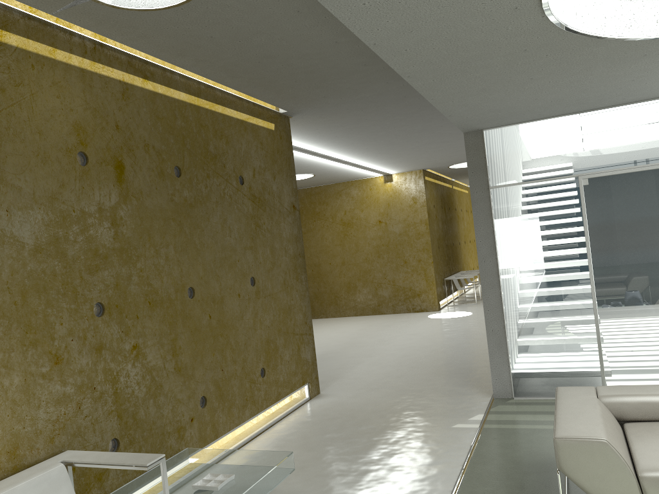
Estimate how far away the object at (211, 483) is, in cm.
355.3
